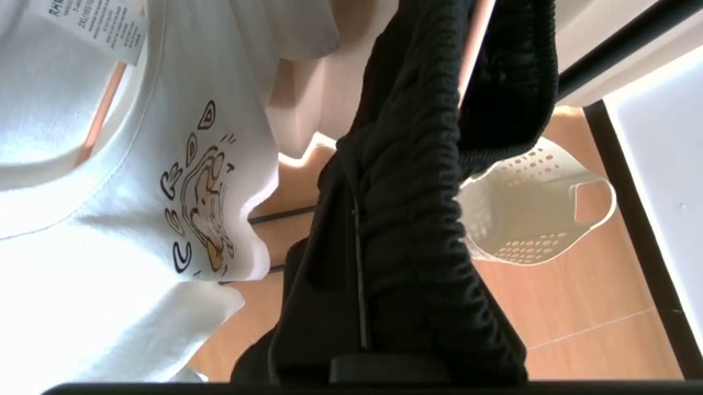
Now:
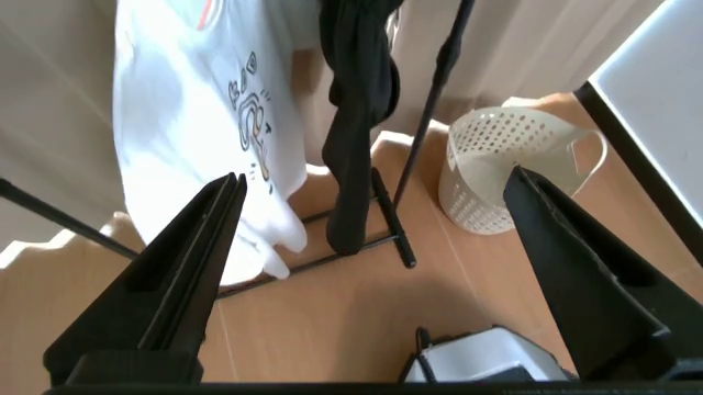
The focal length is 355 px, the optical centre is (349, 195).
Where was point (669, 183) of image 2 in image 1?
[653, 227]
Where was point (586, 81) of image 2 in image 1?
[599, 99]
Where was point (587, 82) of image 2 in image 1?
[600, 101]
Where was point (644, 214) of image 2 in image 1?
[620, 252]
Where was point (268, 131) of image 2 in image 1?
[230, 169]
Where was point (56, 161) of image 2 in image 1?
out of view
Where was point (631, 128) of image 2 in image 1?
[632, 162]
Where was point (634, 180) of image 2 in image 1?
[619, 215]
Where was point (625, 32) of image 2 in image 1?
[661, 58]
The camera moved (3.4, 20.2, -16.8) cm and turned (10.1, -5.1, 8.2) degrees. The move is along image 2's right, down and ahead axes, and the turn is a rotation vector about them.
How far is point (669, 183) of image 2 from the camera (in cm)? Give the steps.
Same point in image 1: (653, 227)
Lens distortion: small
With the camera's turn undone = (653, 227) rotated by (-10.1, 5.1, -8.2) degrees = (727, 246)
Parallax in y = 246 − 183 = 63 px
Pixels from centre = 246 − 195 = 51 px
Depth = (focal length × move down − pixels from centre × move ahead) ÷ parallax = (355 × 20.2 − 51 × (-16.8)) ÷ 63 = (7171 − (-856.8)) ÷ 63 = 8027.8 ÷ 63 = 127.4 cm
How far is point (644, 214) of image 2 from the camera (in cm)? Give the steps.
Same point in image 1: (620, 252)
Lens distortion: small
With the camera's turn undone = (620, 252) rotated by (-10.1, 5.1, -8.2) degrees = (696, 279)
Parallax in y = 279 − 214 = 65 px
Pixels from centre = 279 − 195 = 84 px
Depth = (focal length × move down − pixels from centre × move ahead) ÷ parallax = (355 × 20.2 − 84 × (-16.8)) ÷ 65 = (7171 − (-1411.2)) ÷ 65 = 8582.2 ÷ 65 = 132.0 cm
